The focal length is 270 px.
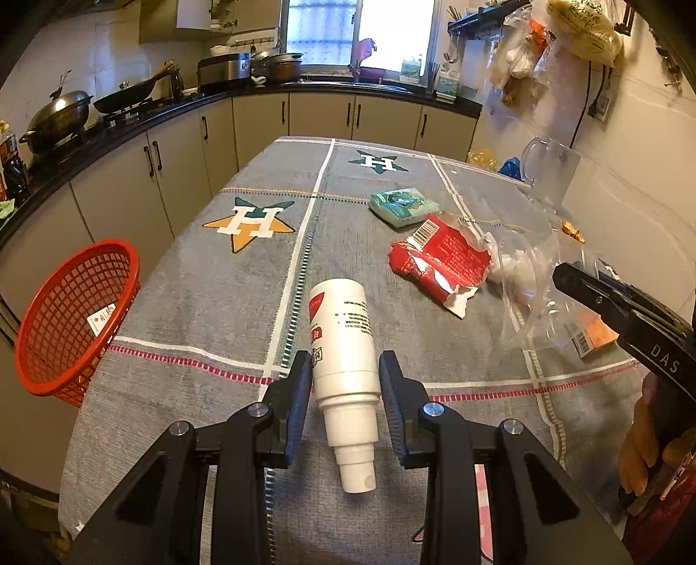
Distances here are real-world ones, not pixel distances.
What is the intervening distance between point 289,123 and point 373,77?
2.337ft

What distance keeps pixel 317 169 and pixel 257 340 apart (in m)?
0.306

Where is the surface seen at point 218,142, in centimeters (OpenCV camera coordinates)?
(-69.9, -80.4, 118.1)

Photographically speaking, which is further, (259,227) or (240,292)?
(259,227)

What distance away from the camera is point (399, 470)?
12.5 cm

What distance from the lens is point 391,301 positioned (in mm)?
213

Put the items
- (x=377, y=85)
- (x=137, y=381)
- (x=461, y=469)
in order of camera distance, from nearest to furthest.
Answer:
(x=461, y=469)
(x=137, y=381)
(x=377, y=85)

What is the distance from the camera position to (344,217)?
29.3 centimetres

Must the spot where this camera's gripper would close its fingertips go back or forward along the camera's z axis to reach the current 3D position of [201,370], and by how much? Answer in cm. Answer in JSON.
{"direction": "forward", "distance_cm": 2.1}

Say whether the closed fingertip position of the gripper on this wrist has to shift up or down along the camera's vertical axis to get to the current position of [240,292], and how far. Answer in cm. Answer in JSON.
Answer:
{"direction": "up", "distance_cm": 3.2}

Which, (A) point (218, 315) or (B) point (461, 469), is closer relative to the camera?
(B) point (461, 469)

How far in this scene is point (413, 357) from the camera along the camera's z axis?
180mm

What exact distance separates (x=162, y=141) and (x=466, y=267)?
1.136 meters

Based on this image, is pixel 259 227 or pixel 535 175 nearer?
pixel 259 227

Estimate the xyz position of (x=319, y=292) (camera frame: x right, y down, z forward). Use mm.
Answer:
(-13, 2, 127)

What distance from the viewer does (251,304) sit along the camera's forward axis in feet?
0.642

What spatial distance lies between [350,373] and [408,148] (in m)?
1.546

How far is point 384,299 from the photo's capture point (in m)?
0.214

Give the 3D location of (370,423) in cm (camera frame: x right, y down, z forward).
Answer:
(1.0, 5.6, 10.1)

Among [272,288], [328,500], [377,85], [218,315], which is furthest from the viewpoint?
[377,85]

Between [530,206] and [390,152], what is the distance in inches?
12.11

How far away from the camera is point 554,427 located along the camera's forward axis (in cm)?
13.8

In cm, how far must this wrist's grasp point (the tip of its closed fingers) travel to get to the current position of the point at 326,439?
5.3

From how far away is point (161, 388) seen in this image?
136 millimetres

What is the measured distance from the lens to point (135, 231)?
736 millimetres

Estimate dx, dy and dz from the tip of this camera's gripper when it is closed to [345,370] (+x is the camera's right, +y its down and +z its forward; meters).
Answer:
(0.000, -0.002, -0.025)

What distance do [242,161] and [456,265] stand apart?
5.401 feet
